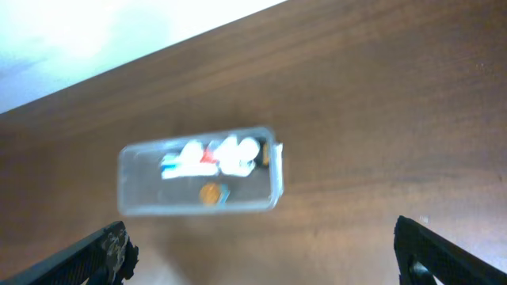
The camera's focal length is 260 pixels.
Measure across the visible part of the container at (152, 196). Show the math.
Real span ~ 14.8 cm
Edges: (197, 134), (202, 213)
Span in pixels = sqrt((202 - 197)**2 + (213 - 134)**2) = 79 px
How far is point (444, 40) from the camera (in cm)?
44.2
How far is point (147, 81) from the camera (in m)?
0.654
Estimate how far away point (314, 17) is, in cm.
52.9
